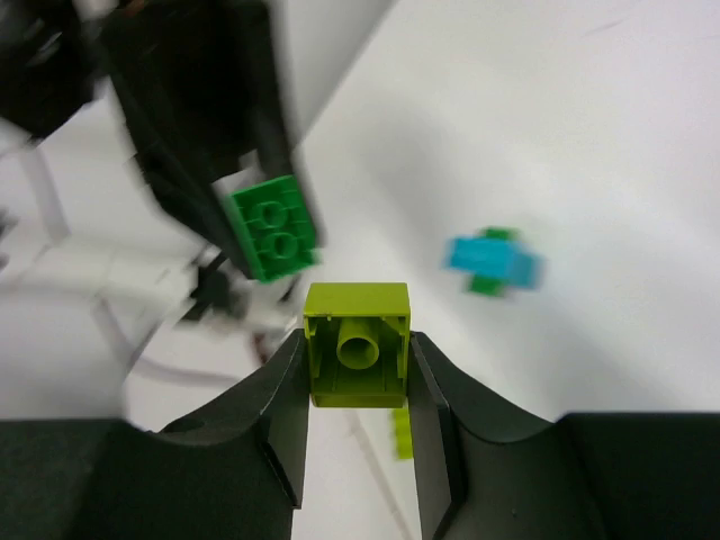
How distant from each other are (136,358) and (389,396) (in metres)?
1.023

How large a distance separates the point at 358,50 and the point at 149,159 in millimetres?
579

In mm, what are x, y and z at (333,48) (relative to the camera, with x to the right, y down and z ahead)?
(-62, -403, 782)

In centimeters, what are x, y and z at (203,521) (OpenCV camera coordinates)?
(-2.1, 3.1, 5.5)

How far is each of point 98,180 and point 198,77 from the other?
666 mm

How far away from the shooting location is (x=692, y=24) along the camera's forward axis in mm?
365

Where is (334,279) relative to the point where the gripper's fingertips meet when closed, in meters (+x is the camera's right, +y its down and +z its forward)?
(-0.043, -0.016, 0.459)

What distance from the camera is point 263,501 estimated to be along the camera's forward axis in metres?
0.072

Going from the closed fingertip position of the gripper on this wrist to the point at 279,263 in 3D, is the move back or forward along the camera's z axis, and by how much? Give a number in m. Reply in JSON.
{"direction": "forward", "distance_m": 0.079}

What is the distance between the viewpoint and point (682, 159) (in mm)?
348

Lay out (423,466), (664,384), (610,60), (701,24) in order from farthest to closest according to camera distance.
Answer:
(610,60), (701,24), (664,384), (423,466)

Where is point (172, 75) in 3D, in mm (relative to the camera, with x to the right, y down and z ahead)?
(-95, -97, 213)

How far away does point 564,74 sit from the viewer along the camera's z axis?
1.432ft

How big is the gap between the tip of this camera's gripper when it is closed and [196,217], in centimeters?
13.4

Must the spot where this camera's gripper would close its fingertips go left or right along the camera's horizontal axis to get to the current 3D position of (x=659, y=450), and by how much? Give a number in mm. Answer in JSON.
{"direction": "right", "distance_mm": 24}

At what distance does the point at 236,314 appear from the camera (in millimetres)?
609

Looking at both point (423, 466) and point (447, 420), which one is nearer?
point (447, 420)

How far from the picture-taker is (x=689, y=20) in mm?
368

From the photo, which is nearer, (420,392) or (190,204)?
(420,392)

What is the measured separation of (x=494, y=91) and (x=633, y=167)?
0.607 feet

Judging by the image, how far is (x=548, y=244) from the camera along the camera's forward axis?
1.341 ft

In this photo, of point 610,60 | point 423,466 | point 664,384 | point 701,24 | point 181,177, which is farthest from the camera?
point 610,60

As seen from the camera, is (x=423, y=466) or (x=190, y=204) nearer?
(x=423, y=466)

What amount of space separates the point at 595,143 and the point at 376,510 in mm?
427

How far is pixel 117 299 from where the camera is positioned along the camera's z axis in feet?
1.629

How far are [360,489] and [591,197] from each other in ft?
1.261

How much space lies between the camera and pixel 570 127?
1.376ft
